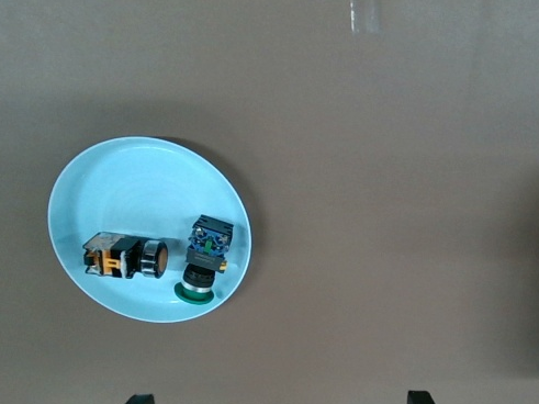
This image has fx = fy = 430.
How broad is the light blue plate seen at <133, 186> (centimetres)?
18.4

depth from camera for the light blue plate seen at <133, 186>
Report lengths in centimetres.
38.9

